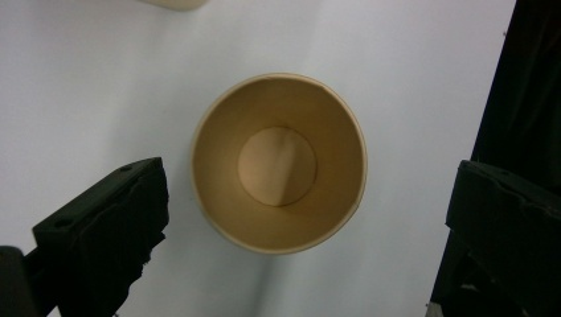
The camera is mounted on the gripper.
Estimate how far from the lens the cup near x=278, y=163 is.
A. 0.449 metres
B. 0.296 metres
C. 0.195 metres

C

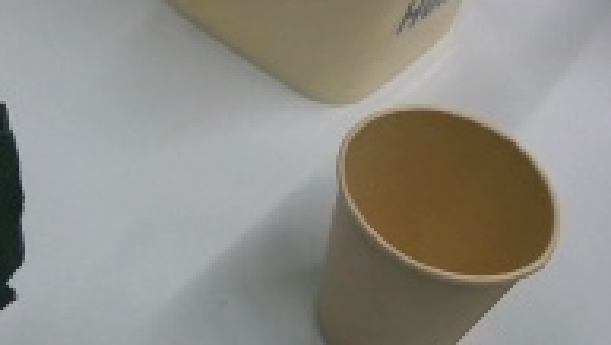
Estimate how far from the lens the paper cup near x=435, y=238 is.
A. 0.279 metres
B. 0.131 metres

A

